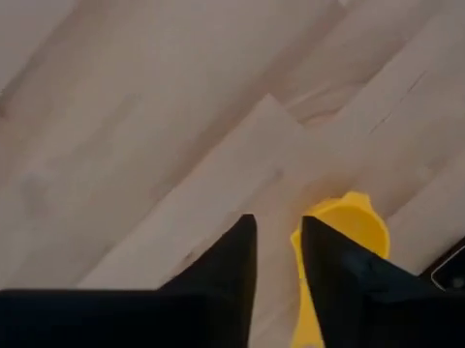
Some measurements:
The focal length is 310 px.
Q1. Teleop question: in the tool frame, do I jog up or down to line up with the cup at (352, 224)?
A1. down

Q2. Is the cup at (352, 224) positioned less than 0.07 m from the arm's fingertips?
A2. nope

